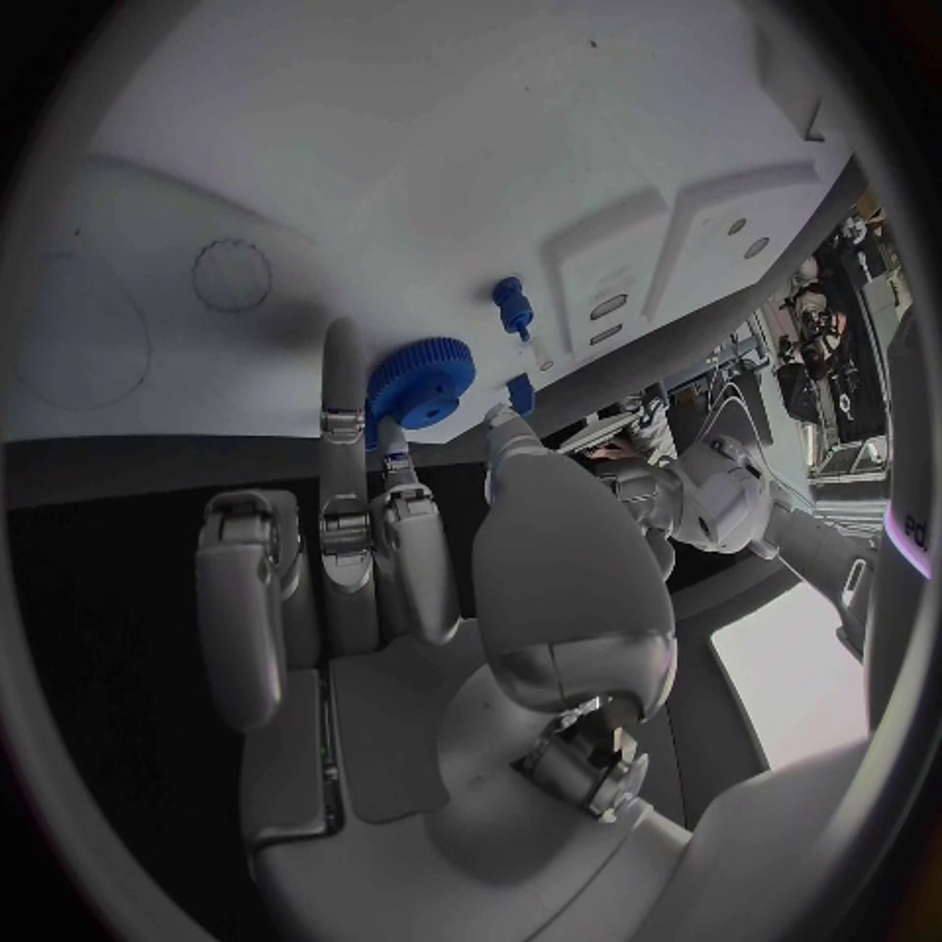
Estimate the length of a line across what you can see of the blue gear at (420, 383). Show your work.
Real span ≈ 4.3 cm
Edge pixels: (408, 347), (433, 423)
Apparent span = √((433 - 408)² + (423 - 347)²) = 80 px
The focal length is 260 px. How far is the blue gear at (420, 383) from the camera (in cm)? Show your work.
Distance from the camera = focal length × real span / apparent span = 260 × 4.3 / 80 = 14.0 cm
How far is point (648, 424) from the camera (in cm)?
122.3
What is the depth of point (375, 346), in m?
0.111
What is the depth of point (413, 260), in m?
0.078
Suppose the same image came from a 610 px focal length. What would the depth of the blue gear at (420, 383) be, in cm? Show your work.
Distance from the camera = focal length × real span / apparent span = 610 × 4.3 / 80 = 32.8 cm
